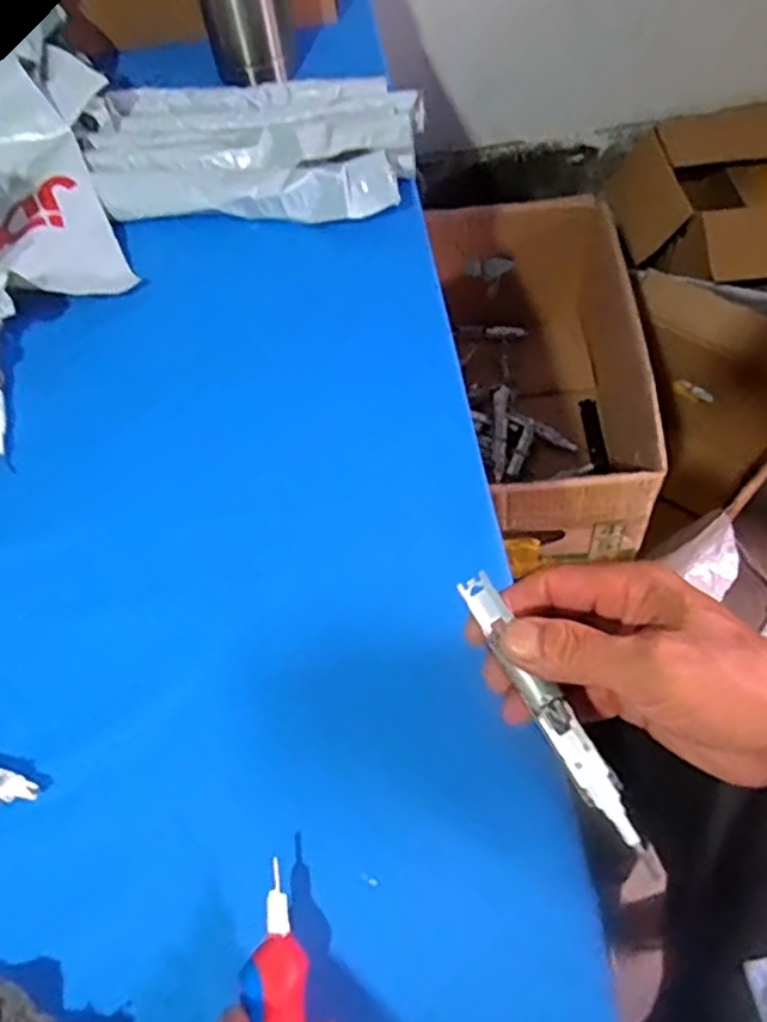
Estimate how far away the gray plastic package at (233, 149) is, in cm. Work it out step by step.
Opposite edges: (83, 143), (422, 129)
Actual size ≈ 28.1 cm
Size in pixels = √((422 − 83)² + (143 − 129)²) = 339 px
Focal length ≈ 740 px
Depth = focal length × actual size ÷ size in pixels = 740 × 28.1 ÷ 339 = 61.3 cm
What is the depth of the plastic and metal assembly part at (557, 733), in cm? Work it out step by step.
Opposite edges: (465, 580), (658, 877)
Actual size ≈ 15.8 cm
Size in pixels = √((658 − 465)² + (877 − 580)²) = 354 px
Depth = focal length × actual size ÷ size in pixels = 740 × 15.8 ÷ 354 = 33.0 cm
